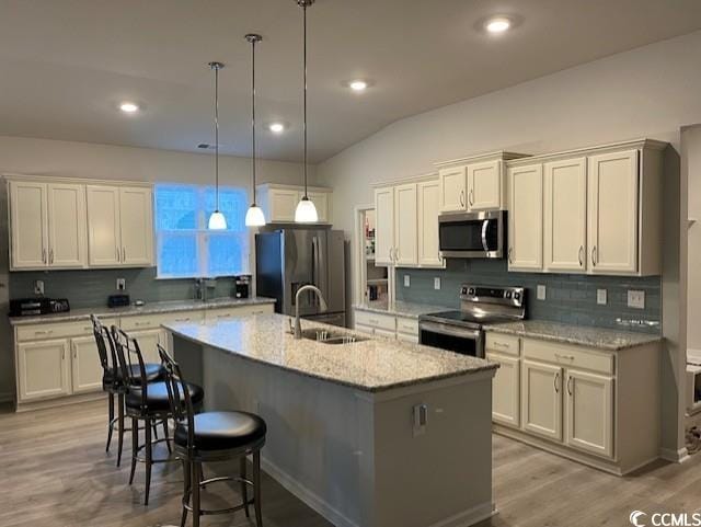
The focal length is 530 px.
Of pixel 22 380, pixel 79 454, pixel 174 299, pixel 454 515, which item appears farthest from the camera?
pixel 174 299

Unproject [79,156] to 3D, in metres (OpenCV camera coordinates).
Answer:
(-2.91, -1.15, 5.70)

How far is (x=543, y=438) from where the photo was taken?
12.8 ft

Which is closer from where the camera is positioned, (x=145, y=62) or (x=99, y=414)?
(x=145, y=62)

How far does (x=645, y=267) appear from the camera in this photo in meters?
3.59

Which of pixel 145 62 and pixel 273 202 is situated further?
pixel 273 202

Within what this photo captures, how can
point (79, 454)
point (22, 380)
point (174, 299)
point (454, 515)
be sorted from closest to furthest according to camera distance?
point (454, 515) → point (79, 454) → point (22, 380) → point (174, 299)

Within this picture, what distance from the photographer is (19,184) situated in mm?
5129

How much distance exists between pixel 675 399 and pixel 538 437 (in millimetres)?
968

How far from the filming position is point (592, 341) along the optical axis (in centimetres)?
354

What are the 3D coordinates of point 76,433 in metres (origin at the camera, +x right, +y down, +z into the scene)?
(-2.32, 1.44, 4.48)

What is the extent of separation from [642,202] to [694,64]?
0.95 metres

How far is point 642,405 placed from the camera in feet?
11.9

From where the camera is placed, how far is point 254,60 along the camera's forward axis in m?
4.09

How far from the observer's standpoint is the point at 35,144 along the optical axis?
5457 mm

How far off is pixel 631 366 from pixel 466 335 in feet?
4.10

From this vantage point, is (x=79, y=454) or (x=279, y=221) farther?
(x=279, y=221)

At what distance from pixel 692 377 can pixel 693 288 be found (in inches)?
63.3

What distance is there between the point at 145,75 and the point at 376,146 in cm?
284

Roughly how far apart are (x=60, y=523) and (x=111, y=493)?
0.37m

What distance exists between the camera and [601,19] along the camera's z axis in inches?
132

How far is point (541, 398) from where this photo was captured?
386 cm

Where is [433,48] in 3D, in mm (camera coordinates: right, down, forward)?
(607, -1575, 3887)
